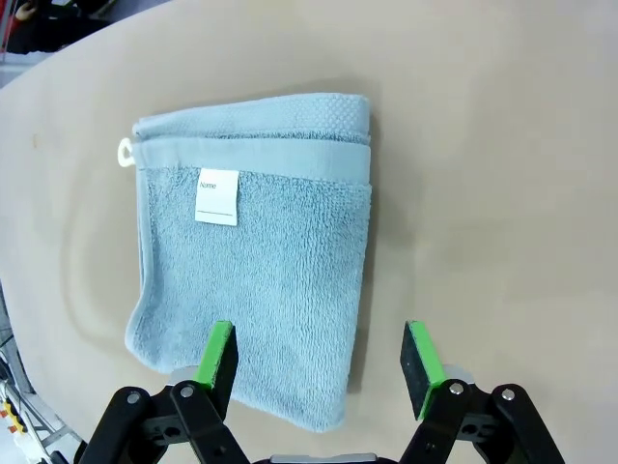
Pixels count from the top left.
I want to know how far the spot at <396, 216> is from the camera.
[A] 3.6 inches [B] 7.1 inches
[B]

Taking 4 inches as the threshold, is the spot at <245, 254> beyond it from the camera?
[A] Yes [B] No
[A]

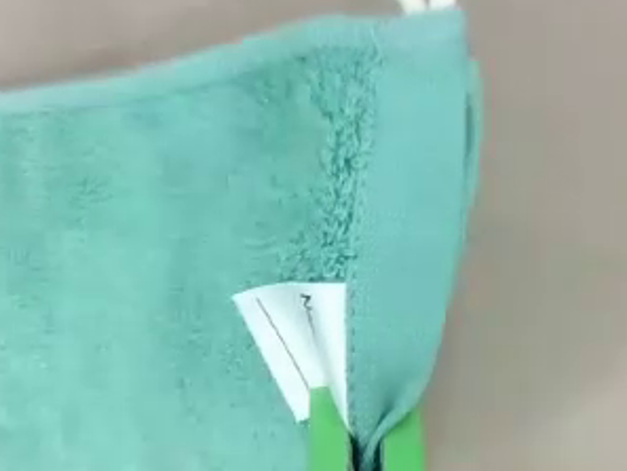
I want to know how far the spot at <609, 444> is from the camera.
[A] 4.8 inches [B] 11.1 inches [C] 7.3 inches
[B]

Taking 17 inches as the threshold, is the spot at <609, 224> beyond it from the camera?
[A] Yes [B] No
[B]

